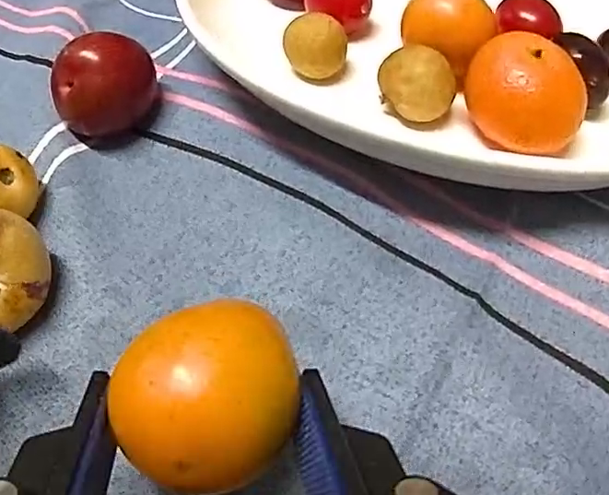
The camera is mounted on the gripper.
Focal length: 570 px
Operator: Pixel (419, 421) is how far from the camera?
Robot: 139 mm
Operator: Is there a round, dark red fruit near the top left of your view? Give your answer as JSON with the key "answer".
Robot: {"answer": "yes"}
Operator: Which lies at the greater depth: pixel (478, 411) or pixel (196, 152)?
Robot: pixel (196, 152)
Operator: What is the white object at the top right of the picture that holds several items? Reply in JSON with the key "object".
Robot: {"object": "plate"}
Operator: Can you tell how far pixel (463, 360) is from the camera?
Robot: 148 mm
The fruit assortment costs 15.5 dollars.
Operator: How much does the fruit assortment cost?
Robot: 15.5 dollars
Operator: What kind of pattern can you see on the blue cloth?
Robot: Pink, white and black lines
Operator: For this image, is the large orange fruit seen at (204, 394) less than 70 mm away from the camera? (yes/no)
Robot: no
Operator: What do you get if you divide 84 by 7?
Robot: Dividing 84 by 7 gives 12.
